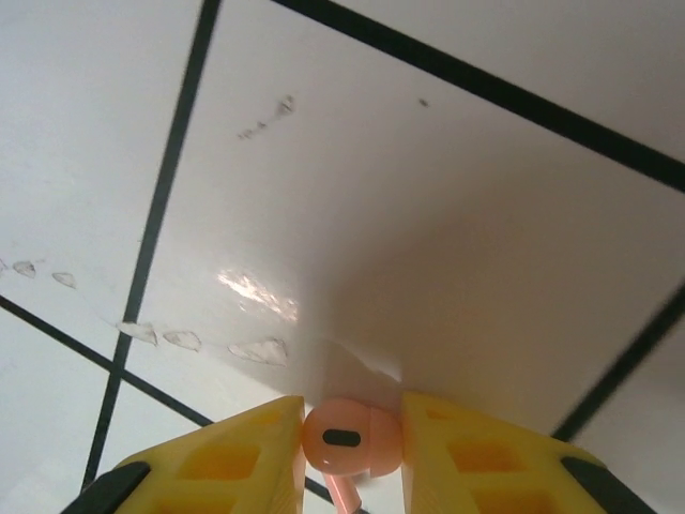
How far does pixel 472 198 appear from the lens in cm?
7.7

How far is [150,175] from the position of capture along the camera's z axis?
0.093m

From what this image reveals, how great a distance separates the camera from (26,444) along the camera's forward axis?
0.445ft

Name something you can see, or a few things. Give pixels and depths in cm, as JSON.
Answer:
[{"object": "loose earbud", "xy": [351, 438], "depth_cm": 8.7}, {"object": "tiled table", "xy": [448, 214], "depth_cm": 7.9}]

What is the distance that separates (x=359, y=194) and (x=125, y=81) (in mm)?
55

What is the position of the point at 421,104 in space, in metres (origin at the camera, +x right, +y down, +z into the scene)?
(0.014, -0.028, 0.074)

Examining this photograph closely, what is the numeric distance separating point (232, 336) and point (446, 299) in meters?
0.051

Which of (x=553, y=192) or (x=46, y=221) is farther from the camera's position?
(x=46, y=221)

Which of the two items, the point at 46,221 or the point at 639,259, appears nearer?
the point at 639,259

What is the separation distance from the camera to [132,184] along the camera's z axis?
0.311ft

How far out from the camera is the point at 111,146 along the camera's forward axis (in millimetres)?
93

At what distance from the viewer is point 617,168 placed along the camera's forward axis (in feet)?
0.228

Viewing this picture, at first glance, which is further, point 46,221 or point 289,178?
point 46,221

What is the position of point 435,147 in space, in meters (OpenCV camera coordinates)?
(0.017, -0.020, 0.076)

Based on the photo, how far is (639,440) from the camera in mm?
82

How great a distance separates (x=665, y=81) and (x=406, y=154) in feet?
0.134

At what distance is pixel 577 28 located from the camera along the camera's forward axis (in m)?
0.065

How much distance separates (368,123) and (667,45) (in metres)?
0.047
